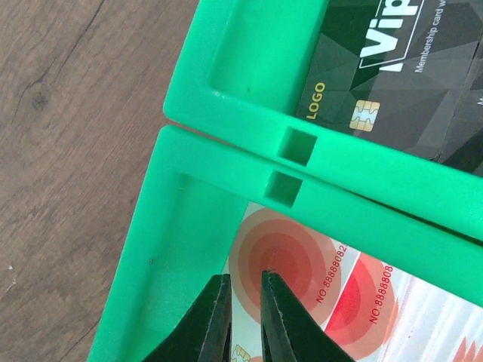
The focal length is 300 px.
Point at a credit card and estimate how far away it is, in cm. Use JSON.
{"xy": [393, 59], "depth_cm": 11.0}
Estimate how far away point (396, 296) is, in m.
0.118
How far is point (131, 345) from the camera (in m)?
0.095
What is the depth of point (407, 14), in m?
0.109
